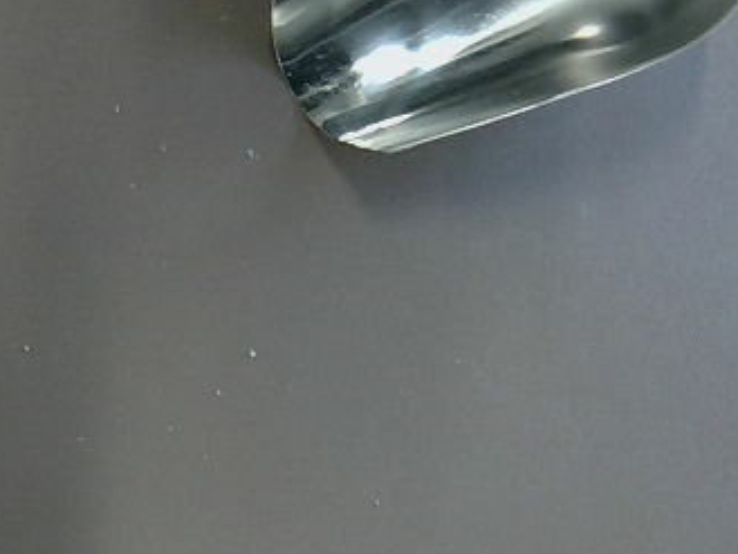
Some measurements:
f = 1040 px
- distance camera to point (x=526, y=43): 12.6 inches
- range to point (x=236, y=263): 12.8 inches
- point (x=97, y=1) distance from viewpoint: 12.6 inches
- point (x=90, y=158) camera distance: 12.6 inches
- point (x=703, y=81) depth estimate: 13.7 inches
